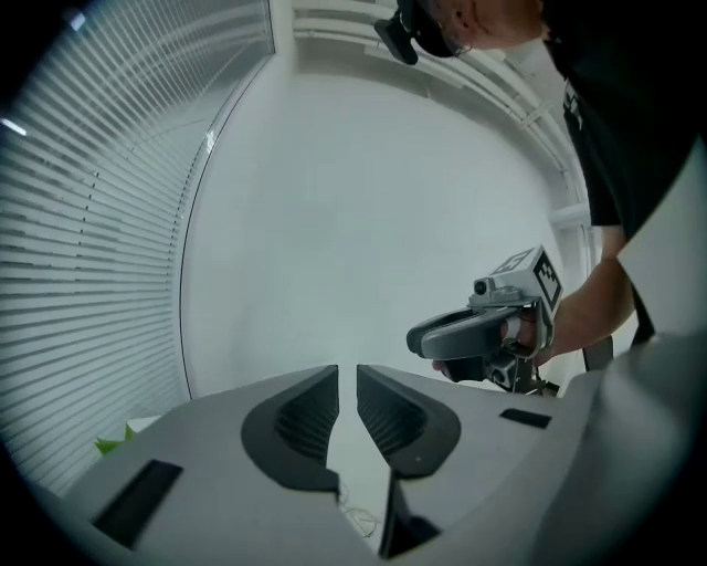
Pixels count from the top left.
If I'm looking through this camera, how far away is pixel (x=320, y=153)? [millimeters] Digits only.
760

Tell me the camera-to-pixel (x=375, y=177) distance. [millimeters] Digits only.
806

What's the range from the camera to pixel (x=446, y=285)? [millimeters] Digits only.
870

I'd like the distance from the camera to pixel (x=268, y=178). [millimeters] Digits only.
721

